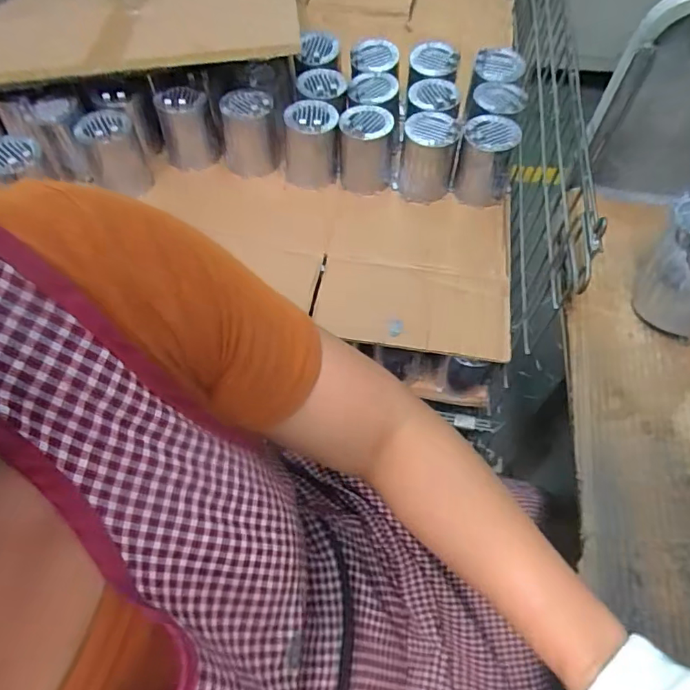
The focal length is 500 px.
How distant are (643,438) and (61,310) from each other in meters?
0.49

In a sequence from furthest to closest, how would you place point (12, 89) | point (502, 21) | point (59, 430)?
point (502, 21) > point (12, 89) > point (59, 430)

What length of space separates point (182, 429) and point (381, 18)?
3.737ft

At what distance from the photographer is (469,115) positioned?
31.75 inches

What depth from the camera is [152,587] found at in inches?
9.08

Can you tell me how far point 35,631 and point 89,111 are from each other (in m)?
0.81

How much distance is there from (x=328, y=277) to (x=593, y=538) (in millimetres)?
507

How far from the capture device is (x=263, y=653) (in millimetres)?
275

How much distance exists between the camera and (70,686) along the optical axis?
0.21 metres

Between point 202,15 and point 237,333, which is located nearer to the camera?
point 237,333

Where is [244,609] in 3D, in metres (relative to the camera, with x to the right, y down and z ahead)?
(-0.054, 0.142, 0.269)

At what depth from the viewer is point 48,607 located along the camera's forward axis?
208 millimetres

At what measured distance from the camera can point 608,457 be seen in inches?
18.18

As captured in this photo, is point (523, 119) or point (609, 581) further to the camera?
point (523, 119)

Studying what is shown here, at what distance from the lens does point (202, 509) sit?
9.99 inches

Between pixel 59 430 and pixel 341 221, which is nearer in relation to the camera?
pixel 59 430

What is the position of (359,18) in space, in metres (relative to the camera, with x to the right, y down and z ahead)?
(0.033, -0.721, 1.106)

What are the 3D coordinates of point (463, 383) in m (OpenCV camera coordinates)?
(0.182, 0.059, 0.772)

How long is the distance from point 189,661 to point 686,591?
40.5cm

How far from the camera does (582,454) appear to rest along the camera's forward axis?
465mm

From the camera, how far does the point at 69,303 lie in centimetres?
20.7

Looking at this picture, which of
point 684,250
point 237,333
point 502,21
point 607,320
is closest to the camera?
point 237,333

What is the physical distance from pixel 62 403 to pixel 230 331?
9.1 centimetres
